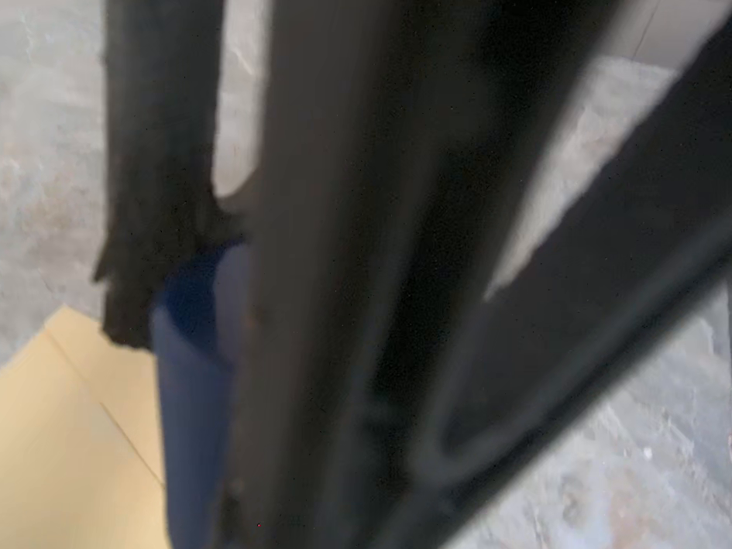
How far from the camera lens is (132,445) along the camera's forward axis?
22.4 cm

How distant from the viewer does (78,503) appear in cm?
20.3

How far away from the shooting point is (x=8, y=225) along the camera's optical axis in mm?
310

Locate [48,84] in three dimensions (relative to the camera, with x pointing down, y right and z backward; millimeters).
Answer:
(-168, -300, -441)

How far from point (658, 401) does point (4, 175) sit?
0.44m

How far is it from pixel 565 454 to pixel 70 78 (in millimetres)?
490

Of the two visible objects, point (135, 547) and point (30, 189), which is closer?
point (135, 547)

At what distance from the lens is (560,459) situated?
0.26 meters

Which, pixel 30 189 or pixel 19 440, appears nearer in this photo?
pixel 19 440

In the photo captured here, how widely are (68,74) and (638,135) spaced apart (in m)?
0.55

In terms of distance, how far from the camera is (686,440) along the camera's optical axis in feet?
0.92

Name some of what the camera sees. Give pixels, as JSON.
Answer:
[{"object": "blue glue stick", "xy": [197, 362]}]

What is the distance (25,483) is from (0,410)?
0.137 ft

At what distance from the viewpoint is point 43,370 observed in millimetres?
242

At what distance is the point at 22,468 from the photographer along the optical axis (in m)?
0.21

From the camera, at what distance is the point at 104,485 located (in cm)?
21.0

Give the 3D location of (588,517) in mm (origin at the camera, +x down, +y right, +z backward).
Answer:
(97, 91, -244)
